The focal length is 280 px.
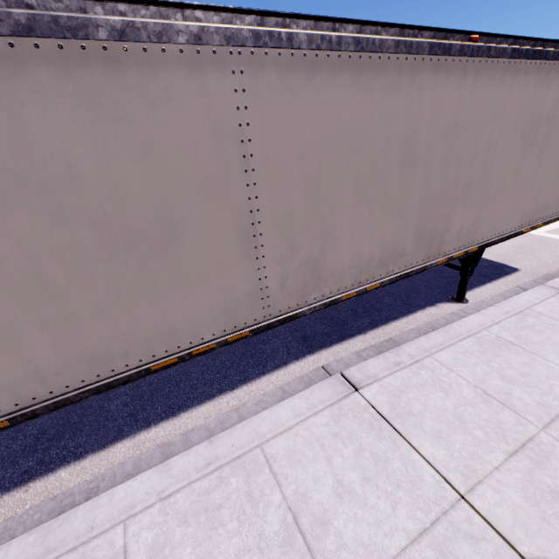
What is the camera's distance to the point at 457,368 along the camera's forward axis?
3.57 metres

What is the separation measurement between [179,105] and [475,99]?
3578 millimetres

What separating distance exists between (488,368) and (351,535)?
269 centimetres

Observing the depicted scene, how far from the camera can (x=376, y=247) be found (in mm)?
3619

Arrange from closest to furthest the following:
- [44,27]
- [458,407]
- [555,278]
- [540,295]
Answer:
[44,27] < [458,407] < [540,295] < [555,278]

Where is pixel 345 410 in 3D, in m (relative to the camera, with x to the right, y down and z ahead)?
(0.72, 1.44, 3.07)

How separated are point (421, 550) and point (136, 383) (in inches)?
149

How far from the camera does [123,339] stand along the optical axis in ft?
8.33

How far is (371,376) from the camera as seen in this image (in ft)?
11.3

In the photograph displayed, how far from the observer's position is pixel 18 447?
11.1ft

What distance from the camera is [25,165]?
183 centimetres

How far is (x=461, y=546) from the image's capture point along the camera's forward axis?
2010mm

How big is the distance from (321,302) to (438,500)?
2085 mm

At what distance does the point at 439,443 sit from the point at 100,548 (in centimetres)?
305

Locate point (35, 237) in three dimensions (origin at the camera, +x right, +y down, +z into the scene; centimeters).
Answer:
(-173, -30, 198)

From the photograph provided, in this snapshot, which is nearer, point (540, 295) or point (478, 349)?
point (478, 349)

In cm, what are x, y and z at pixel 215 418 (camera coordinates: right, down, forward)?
(-77, 168, 337)

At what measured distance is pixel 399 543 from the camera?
2057 millimetres

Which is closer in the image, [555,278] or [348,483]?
[348,483]

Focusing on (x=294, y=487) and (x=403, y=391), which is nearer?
(x=294, y=487)

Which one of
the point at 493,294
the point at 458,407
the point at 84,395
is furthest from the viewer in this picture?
the point at 493,294

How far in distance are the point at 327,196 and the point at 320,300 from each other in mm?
1266

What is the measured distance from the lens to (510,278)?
6508 millimetres
